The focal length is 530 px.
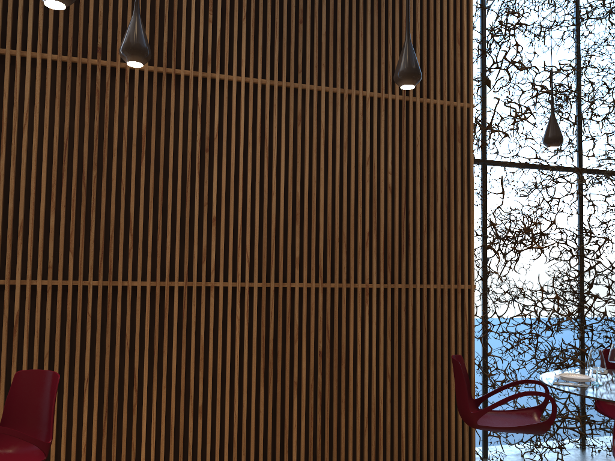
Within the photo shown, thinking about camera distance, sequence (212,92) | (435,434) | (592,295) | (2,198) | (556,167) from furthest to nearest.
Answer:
(556,167), (592,295), (435,434), (212,92), (2,198)

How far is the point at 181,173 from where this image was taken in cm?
482

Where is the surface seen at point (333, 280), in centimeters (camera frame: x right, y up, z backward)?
(25, -34, -516)

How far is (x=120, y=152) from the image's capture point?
15.4 feet

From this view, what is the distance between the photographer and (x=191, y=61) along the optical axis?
4848 millimetres

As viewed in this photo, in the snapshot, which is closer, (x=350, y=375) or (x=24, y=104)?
(x=24, y=104)

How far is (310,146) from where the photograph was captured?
517 centimetres

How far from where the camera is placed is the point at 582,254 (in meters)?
5.98

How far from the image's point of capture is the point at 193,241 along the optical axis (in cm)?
481

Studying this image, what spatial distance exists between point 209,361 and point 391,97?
123 inches

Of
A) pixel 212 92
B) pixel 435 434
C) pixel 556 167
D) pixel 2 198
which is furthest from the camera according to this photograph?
pixel 556 167

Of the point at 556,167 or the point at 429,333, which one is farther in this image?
the point at 556,167

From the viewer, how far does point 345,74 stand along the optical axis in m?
5.26

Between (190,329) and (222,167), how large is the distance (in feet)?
4.92

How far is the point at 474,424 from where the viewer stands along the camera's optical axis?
15.3 ft

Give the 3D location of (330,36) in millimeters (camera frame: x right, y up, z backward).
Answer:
(222, 2051, -5250)

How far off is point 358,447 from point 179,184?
298 centimetres

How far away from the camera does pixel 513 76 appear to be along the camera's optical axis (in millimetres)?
6376

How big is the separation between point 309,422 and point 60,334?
234 cm

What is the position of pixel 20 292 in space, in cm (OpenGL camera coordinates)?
(-237, -39, -440)

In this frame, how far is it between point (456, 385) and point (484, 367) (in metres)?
1.30

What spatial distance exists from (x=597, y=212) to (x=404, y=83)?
4217mm
